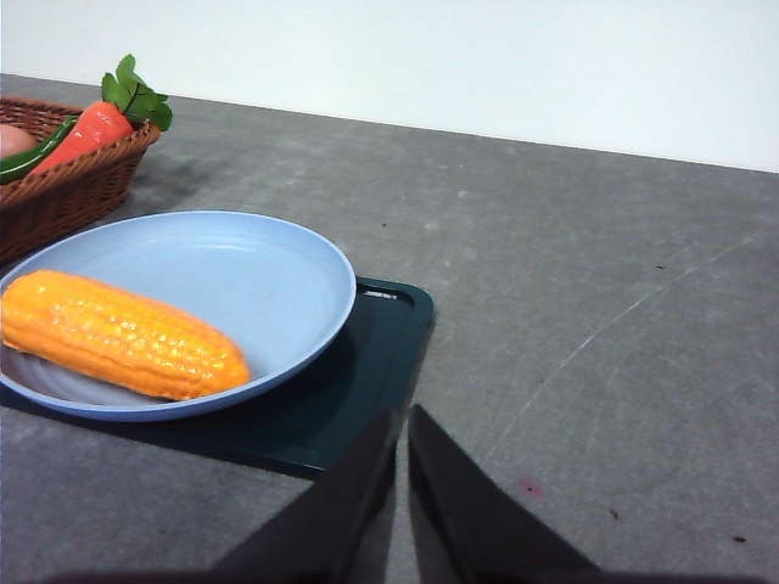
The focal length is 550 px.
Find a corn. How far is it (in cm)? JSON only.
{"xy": [123, 335], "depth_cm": 25.7}
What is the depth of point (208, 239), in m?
0.397
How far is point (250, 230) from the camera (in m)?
0.398
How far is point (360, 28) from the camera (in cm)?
66.4
